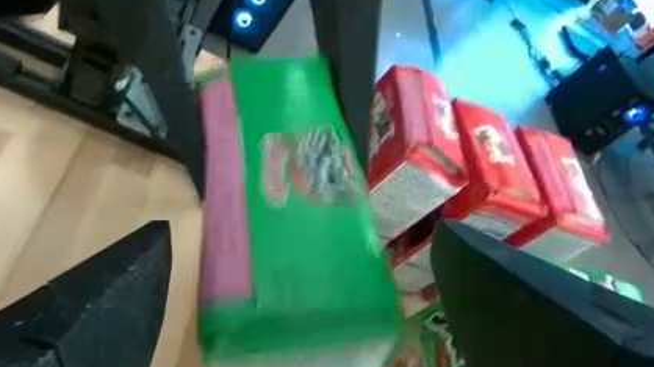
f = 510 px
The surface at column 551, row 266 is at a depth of 8.9 cm.
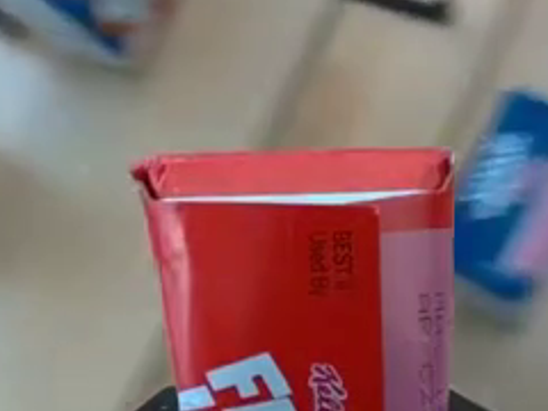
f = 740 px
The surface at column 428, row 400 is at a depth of 8.6 cm.
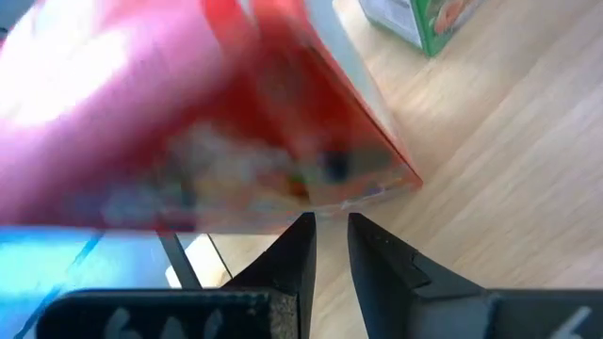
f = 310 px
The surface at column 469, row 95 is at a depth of 13.3 cm.
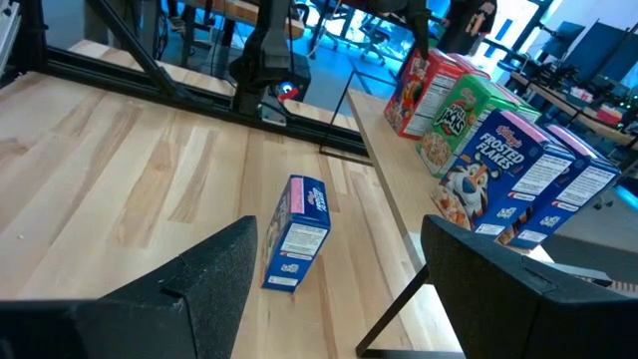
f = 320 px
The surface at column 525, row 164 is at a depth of 28.1 cm.
